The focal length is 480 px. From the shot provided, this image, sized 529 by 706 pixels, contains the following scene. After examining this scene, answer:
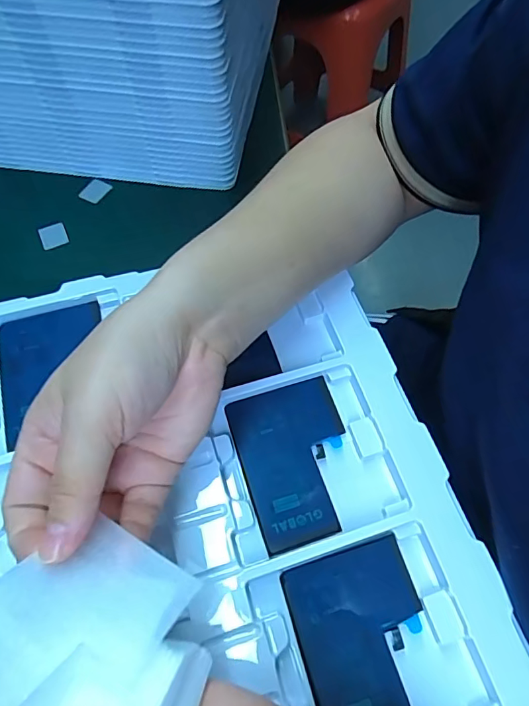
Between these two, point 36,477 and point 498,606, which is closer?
point 36,477

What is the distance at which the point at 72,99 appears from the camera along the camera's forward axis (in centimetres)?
36.7

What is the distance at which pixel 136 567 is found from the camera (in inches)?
7.45

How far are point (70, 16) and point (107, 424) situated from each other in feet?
0.914

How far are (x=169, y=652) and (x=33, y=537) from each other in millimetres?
76

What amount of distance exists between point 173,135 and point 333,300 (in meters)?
0.186

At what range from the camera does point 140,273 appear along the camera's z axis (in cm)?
33.5

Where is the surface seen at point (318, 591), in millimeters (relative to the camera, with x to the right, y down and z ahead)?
(28, 125, 249)

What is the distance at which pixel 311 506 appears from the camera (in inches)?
10.58

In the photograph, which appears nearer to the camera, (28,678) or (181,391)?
(28,678)

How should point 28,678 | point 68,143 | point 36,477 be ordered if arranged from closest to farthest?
point 28,678 < point 36,477 < point 68,143

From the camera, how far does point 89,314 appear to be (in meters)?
0.327

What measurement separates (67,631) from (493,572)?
0.674 feet

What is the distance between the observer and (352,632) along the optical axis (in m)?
0.240

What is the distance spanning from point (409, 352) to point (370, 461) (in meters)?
0.225

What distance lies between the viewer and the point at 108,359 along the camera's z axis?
0.197 meters

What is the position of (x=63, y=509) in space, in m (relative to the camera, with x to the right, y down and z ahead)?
(-0.078, 0.061, 0.186)

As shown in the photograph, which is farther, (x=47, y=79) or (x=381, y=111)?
(x=47, y=79)

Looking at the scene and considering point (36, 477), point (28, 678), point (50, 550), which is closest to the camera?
point (28, 678)

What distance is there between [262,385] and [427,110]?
189 millimetres

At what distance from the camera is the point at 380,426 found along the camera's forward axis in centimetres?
28.4

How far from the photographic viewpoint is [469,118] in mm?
256

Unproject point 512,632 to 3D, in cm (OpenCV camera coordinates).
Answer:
(12.5, 14.1, 23.7)
